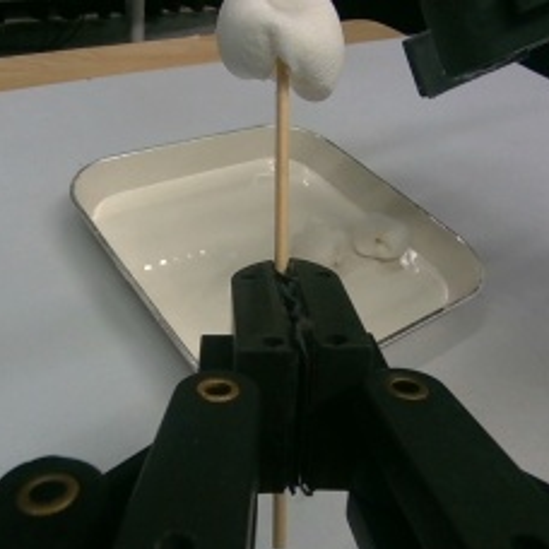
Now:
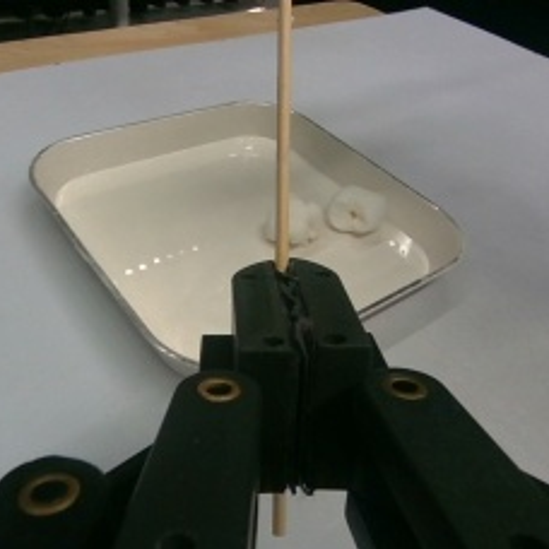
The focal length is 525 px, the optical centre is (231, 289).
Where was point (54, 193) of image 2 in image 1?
[92, 208]
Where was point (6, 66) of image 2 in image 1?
[38, 77]
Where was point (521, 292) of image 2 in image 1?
[537, 322]
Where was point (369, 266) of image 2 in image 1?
[392, 291]
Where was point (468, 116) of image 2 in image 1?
[486, 145]
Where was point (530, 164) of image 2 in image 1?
[546, 196]
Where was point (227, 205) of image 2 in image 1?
[257, 227]
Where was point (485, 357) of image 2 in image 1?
[503, 385]
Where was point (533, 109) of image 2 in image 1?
[548, 140]
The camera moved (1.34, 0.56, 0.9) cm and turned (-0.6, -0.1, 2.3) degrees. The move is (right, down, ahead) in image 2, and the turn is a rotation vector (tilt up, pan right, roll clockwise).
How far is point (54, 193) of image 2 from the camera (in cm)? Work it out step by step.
Match in image 1: (92, 208)
Lens distortion: small
With the camera's turn undone = (92, 208) rotated by (0.6, 0.1, -2.3) degrees = (90, 208)
Shift in x = 90 - 54 = 36 px
Pixels from centre = 90 - 231 = -141 px
Depth = (focal length · move right - pixels from centre · move ahead) / shift = (525 · 1.34 - (-141) · 0.9) / 36 = (703.5 - (-126.9)) / 36 = 830.4 / 36 = 23.1 cm
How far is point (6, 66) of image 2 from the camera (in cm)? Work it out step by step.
Match in image 1: (38, 77)
Lens distortion: small
With the camera's turn undone = (38, 77) rotated by (0.6, 0.1, -2.3) degrees = (30, 79)
Shift in x = 30 - 6 = 24 px
Pixels from centre = 30 - 231 = -201 px
Depth = (focal length · move right - pixels from centre · move ahead) / shift = (525 · 1.34 - (-201) · 0.9) / 24 = (703.5 - (-180.9)) / 24 = 884.4 / 24 = 36.9 cm
